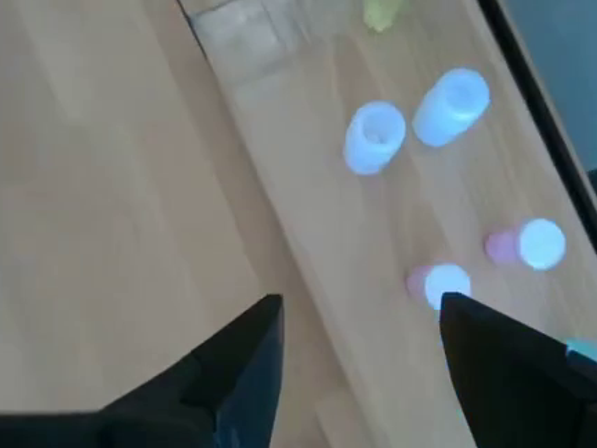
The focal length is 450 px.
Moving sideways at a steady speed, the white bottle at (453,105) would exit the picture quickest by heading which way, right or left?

right

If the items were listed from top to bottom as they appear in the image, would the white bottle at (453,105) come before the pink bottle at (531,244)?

yes

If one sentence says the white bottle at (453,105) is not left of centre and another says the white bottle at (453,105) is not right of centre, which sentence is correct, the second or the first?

the first

